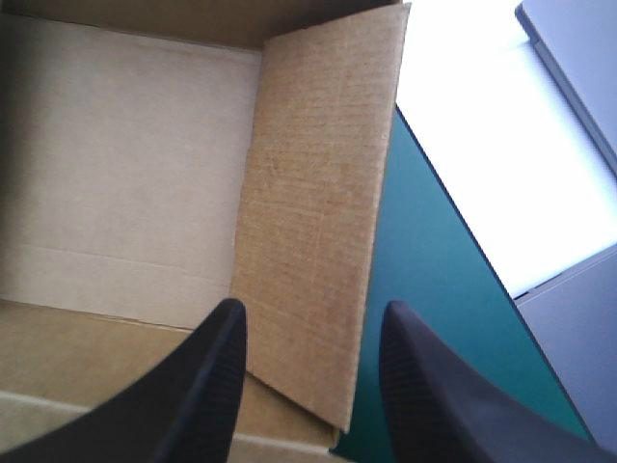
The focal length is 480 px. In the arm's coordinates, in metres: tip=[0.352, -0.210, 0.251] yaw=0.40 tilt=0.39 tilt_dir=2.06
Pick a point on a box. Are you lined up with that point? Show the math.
Box: at (140, 212)
Going straight down, the gripper lands at: (317, 267)
Offset right in the picture ≈ -0.115 m
Offset up in the picture ≈ 0.032 m
Picture right, in the arm's axes = (cos(yaw), sin(yaw)) = (cos(0.40), sin(0.40)) = (0.921, 0.389)
Picture up, in the arm's axes = (-sin(yaw), cos(yaw)) = (-0.389, 0.921)
Move = offset right × picture right + offset up × picture up = -0.115 × (0.921, 0.389) + 0.032 × (-0.389, 0.921) = (-0.118, -0.015) m
New position = tip + move = (0.352, -0.210) + (-0.118, -0.015) = (0.234, -0.225) m
Distance to move = √((-0.118)² + (-0.015)²) = 0.119 m
Lined up (within 0.02 m)? 0.119 ≥ 0.02, so no
